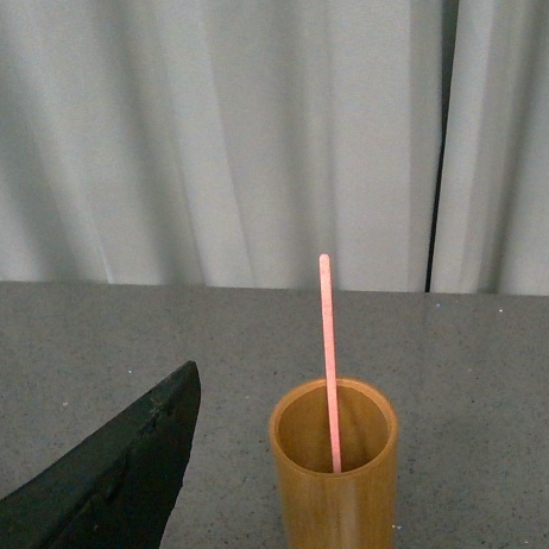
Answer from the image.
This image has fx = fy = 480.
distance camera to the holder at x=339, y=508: 26.6 centimetres
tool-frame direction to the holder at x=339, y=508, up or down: Down
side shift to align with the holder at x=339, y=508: Left 1.3 centimetres
